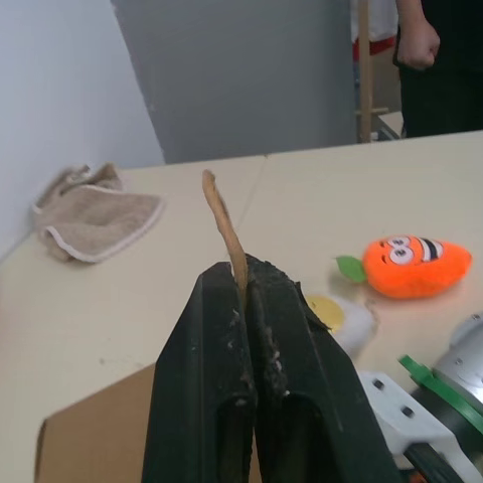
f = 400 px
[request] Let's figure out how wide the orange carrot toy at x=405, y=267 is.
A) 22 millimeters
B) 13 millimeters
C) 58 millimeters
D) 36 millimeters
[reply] C)
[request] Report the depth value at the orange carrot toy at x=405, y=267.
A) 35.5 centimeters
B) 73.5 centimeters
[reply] A)
